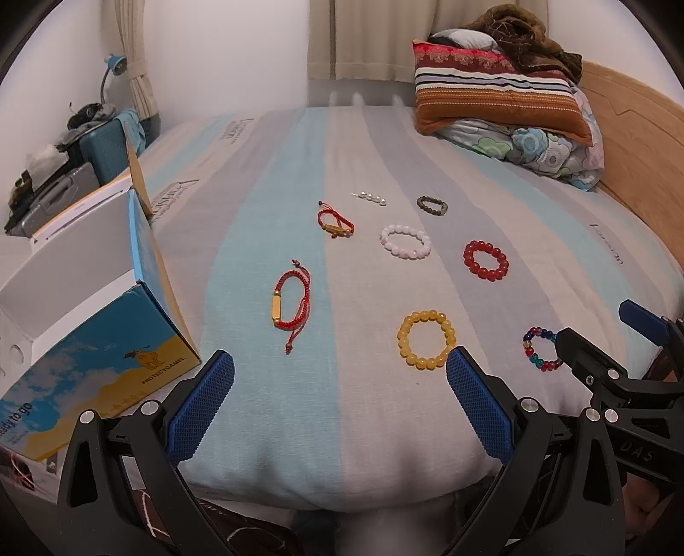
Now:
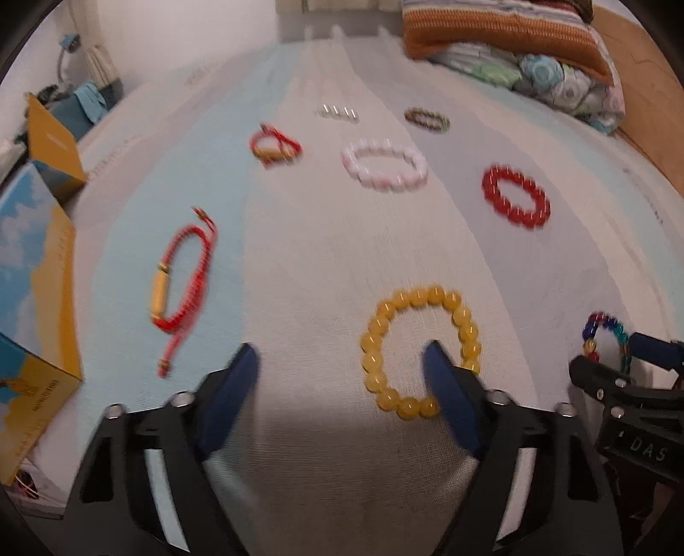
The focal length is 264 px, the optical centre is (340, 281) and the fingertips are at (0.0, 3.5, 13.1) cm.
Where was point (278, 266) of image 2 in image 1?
[350, 298]
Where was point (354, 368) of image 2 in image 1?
[394, 346]
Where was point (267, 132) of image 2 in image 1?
[326, 210]
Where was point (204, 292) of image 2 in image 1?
[308, 309]
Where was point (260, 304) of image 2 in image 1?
[343, 316]
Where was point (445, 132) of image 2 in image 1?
[444, 214]
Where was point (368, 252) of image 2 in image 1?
[398, 293]
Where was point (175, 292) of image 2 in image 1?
[286, 307]
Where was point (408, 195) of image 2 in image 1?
[419, 261]
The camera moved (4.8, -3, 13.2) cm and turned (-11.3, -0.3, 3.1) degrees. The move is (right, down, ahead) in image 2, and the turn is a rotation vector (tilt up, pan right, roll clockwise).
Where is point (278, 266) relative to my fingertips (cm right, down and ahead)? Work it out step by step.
Same point in image 1: (350, 298)
Lens distortion: small
Without the rotation = (350, 298) rotated by (11.3, 0.3, -3.1) degrees = (351, 245)
Shift in x = 351 - 278 = 73 px
Pixels from centre = 351 - 340 = 11 px
Depth = (focal length * move right - pixels from centre * move ahead) / shift = (264 * 4.8 - 11 * 13.2) / 73 = (1267.2 - 145.2) / 73 = 1122 / 73 = 15.4 cm
Right of the camera = (x - centre x) * depth / focal length = (278 - 340) * 15.4 / 264 = -3.6 cm
Down from the camera = (y - centre y) * depth / focal length = (266 - 281) * 15.4 / 264 = -0.9 cm
Offset = (right, down, depth) - fingertips = (-3.6, -0.9, 15.4) - (0.0, 3.5, 13.1) = (-3.6, -4.4, 2.3) cm
Between the fingers? no
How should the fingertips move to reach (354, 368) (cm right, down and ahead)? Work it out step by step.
Same point in image 1: (394, 346)
Lens distortion: small
Without the rotation = (394, 346) rotated by (11.3, 0.3, -3.1) degrees = (396, 290)
Shift in y = 290 - 368 = -78 px
Pixels from centre = 290 - 281 = 9 px
Depth = (focal length * move down - pixels from centre * move ahead) / shift = (264 * (-3) - 9 * 13.2) / (-78) = (-792 - 118.8) / (-78) = -910.8 / (-78) = 11.7 cm
Right of the camera = (x - centre x) * depth / focal length = (354 - 340) * 11.7 / 264 = 0.6 cm
Down from the camera = (y - centre y) * depth / focal length = (368 - 281) * 11.7 / 264 = 3.9 cm
Offset = (right, down, depth) - fingertips = (0.6, 3.9, 11.7) - (0.0, 3.5, 13.1) = (0.6, 0.4, -1.4) cm
Between the fingers? yes
